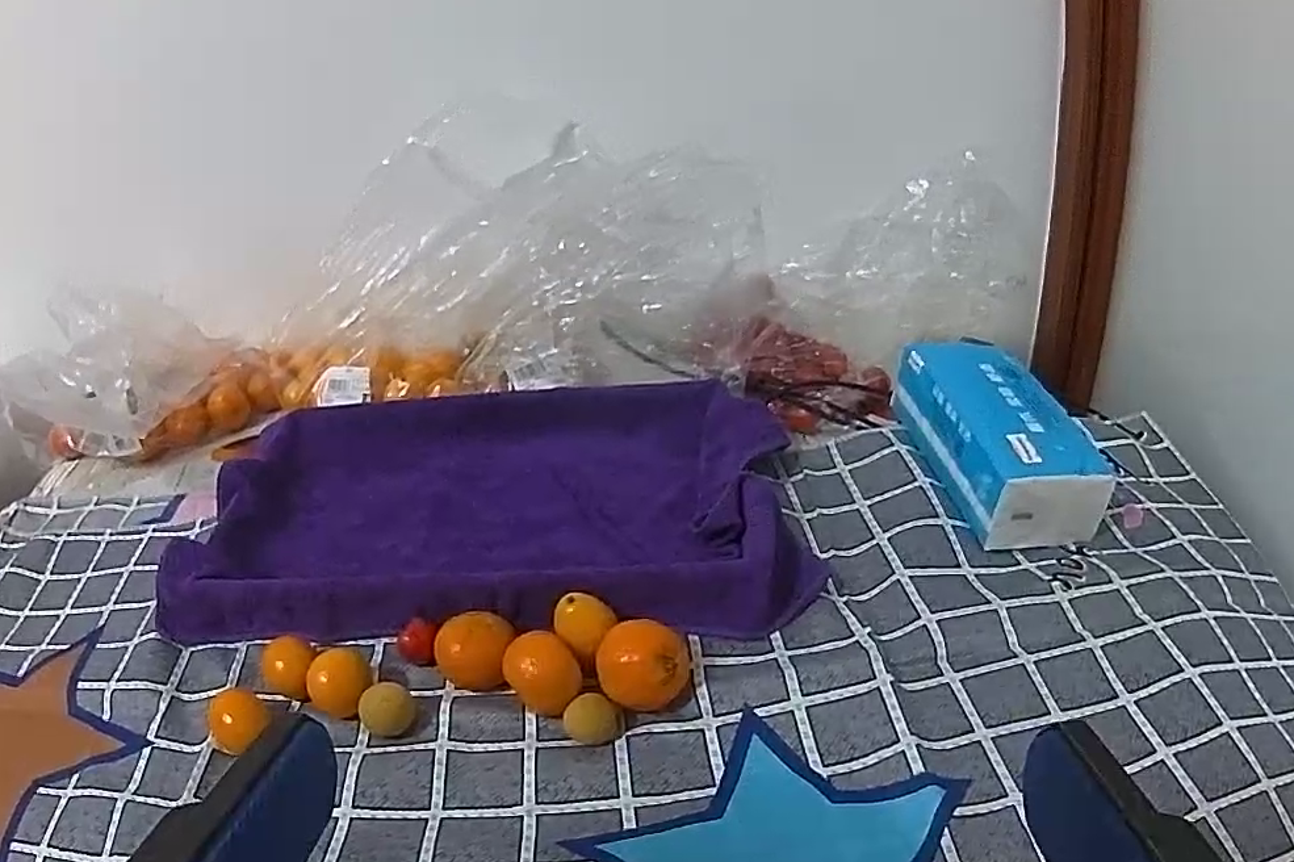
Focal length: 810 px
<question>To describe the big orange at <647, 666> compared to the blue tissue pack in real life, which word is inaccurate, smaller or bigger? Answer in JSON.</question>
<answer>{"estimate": "bigger"}</answer>
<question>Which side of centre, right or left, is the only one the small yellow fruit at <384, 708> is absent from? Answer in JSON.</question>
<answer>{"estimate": "right"}</answer>
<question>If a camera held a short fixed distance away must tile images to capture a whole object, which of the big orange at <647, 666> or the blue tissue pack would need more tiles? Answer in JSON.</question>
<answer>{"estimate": "the blue tissue pack"}</answer>
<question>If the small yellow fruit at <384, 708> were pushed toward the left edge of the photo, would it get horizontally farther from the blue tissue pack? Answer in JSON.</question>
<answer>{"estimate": "yes"}</answer>
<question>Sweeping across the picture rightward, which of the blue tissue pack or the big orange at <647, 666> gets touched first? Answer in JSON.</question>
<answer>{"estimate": "the big orange"}</answer>
